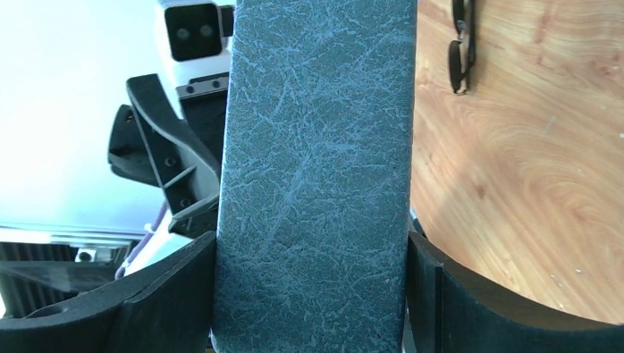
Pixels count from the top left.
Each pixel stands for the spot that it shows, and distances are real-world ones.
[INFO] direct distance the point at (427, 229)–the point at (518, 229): 0.175 meters.
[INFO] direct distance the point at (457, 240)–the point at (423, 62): 0.290 meters.
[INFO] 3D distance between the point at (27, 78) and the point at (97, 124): 0.128 meters.
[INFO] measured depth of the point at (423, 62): 0.587 meters.
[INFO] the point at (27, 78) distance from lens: 0.686 meters.
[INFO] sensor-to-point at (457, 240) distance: 0.442 meters.
